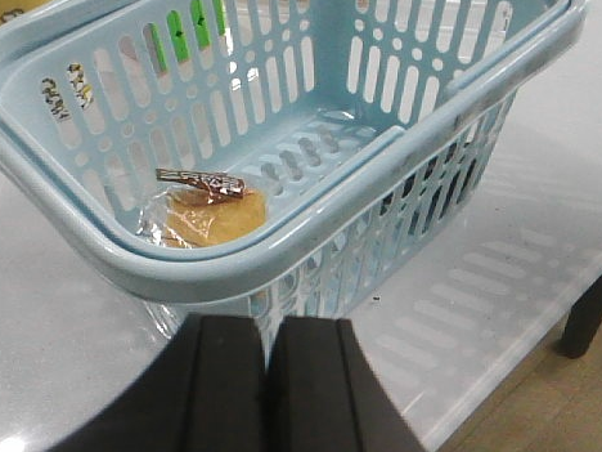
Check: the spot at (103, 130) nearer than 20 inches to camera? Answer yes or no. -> yes
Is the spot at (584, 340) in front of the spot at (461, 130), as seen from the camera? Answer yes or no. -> no
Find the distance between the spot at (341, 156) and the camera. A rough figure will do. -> approx. 21 inches
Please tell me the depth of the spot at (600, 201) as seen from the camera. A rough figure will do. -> approx. 20 inches
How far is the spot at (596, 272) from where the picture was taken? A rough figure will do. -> approx. 18 inches
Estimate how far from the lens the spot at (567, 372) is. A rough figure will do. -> approx. 48 inches
